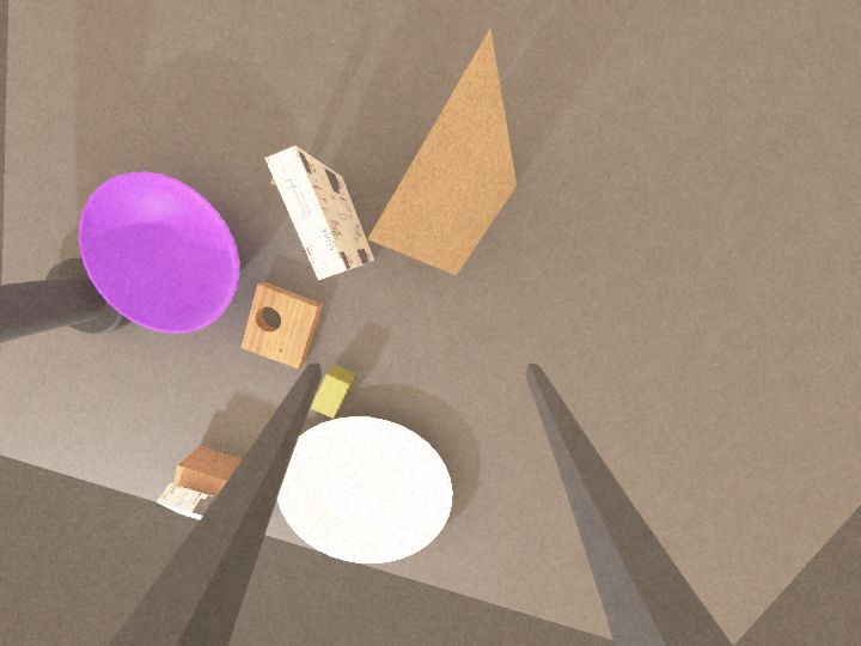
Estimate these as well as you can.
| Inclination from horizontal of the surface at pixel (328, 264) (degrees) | 0 |
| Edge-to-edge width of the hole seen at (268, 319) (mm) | 30 |
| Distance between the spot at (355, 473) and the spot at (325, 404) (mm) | 127 |
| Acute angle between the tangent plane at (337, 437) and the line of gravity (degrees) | 69 |
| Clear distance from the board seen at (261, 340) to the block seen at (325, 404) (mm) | 35 |
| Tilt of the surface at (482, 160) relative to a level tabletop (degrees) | 68 |
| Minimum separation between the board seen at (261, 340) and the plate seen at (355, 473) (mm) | 76 |
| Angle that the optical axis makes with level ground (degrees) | 75 |
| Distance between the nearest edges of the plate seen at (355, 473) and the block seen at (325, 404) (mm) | 6 |
